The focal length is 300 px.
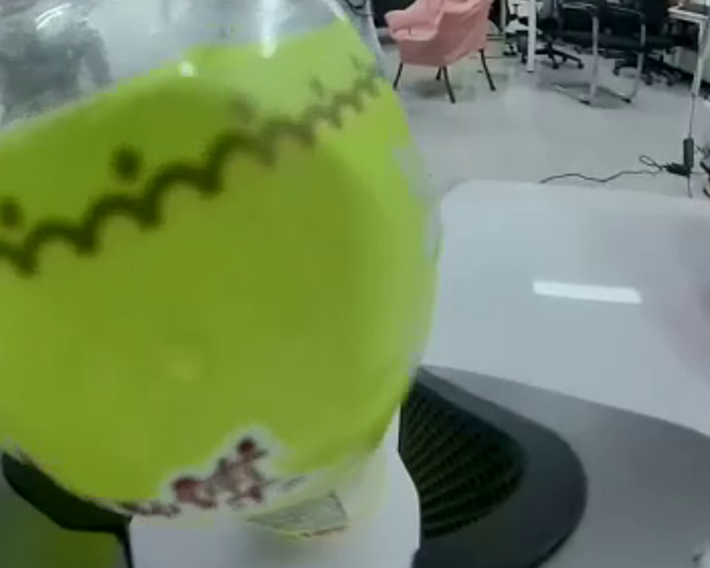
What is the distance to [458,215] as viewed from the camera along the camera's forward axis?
0.951 ft

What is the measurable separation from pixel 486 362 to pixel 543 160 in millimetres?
1340

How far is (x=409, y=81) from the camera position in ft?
7.33

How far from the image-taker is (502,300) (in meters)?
0.22

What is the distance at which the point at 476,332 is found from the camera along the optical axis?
0.685 feet

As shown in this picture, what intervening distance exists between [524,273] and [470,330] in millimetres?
72

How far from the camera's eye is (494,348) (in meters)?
0.20

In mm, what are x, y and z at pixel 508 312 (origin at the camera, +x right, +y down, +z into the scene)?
(107, 22, 216)

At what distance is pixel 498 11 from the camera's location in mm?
2720

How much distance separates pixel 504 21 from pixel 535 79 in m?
1.57

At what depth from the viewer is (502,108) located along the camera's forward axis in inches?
64.85

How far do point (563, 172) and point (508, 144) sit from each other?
308 millimetres

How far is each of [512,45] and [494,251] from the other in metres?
4.40

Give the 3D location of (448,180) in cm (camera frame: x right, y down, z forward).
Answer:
(36.5, -37.6, 113.0)

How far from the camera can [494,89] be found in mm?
1922

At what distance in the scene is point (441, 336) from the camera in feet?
0.69

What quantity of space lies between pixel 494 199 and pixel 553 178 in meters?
1.04

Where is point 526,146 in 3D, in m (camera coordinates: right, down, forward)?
(0.819, -0.584, 1.281)
